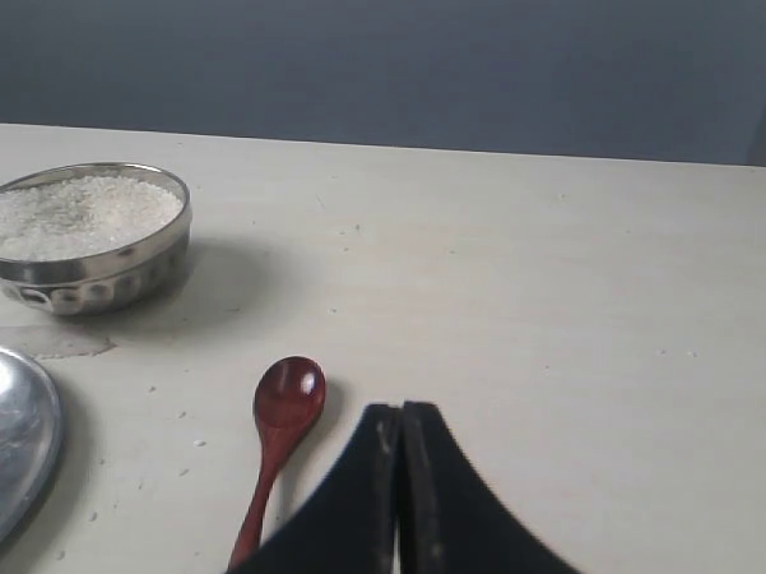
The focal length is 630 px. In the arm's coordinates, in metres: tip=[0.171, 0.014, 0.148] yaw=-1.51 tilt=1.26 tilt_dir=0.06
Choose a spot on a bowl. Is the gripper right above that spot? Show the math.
Bowl: pixel (96, 271)
Going straight down, the gripper lands: below the image
Gap right in the image: about -0.179 m
Gap up in the image: about 0.219 m
Image right, in the arm's axes = (cos(yaw), sin(yaw)) = (cos(-1.51), sin(-1.51)) = (0.061, -0.998)
Image up, in the arm's axes = (-sin(yaw), cos(yaw)) = (0.998, 0.061)
Move = gap right * image right + gap up * image up = -0.179 * (0.061, -0.998) + 0.219 * (0.998, 0.061) = (0.208, 0.192) m
Target = tip + move = (0.171, 0.014) + (0.208, 0.192) = (0.379, 0.206) m
Length of the move = sqrt(0.208^2 + 0.192^2) = 0.283 m
Lined up (within 0.02 m)? 0.283 >= 0.02, so no
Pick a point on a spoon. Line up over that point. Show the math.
Spoon: pixel (283, 406)
Going straight down, the gripper lands: below the image
Gap right in the image: about -0.064 m
Gap up in the image: about 0.152 m
Image right, in the arm's axes = (cos(yaw), sin(yaw)) = (cos(-1.51), sin(-1.51)) = (0.061, -0.998)
Image up, in the arm's axes = (-sin(yaw), cos(yaw)) = (0.998, 0.061)
Move = gap right * image right + gap up * image up = -0.064 * (0.061, -0.998) + 0.152 * (0.998, 0.061) = (0.148, 0.073) m
Target = tip + move = (0.171, 0.014) + (0.148, 0.073) = (0.319, 0.087) m
Length of the move = sqrt(0.148^2 + 0.073^2) = 0.165 m
Lined up already (within 0.02 m)? 0.165 >= 0.02, so no
